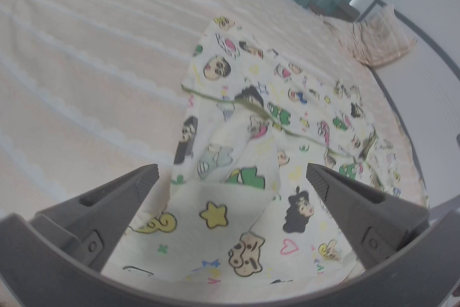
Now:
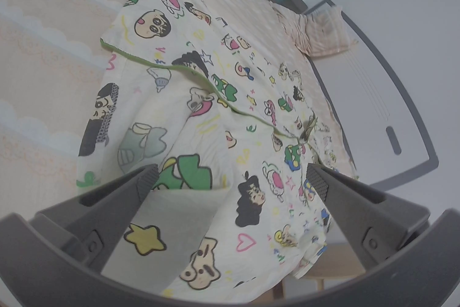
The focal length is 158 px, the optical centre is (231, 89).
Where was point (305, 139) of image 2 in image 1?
[363, 158]
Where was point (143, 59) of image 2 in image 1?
[213, 96]
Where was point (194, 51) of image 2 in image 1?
[251, 86]
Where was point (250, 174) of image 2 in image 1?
[301, 189]
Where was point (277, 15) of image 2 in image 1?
[329, 28]
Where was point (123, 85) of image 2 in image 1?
[201, 117]
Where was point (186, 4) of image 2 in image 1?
[240, 43]
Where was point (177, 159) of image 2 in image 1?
[240, 170]
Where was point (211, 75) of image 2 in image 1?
[267, 104]
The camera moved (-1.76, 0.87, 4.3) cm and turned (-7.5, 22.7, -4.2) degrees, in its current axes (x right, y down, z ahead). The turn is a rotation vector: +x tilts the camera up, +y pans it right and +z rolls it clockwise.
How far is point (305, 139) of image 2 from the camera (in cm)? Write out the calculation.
Same point in image 1: (363, 158)
Lens distortion: too large to triangulate
Depth ≈ 33.2 cm
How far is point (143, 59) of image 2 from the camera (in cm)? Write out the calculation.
Same point in image 1: (213, 96)
Lens distortion: too large to triangulate
Depth ≈ 14.2 cm
